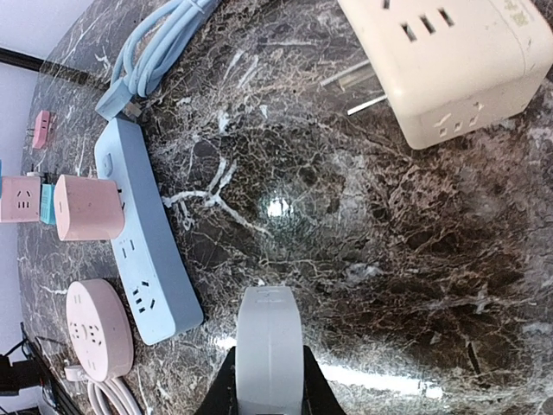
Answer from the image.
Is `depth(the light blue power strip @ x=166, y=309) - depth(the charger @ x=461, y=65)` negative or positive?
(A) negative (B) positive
B
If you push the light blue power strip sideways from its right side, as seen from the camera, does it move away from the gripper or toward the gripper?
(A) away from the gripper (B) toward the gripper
A
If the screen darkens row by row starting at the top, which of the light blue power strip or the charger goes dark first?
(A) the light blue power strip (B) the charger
B
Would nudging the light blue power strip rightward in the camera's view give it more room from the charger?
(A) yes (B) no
B
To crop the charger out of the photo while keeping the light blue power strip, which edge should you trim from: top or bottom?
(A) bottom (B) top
B
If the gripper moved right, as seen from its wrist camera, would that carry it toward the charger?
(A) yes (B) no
A
